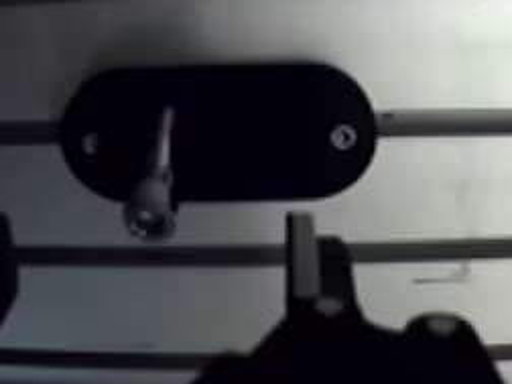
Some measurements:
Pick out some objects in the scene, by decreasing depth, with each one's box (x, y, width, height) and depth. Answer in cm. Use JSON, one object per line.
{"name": "black plastic part", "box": [59, 63, 319, 140], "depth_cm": 25.0}
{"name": "metal peg", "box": [124, 108, 53, 134], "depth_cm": 21.3}

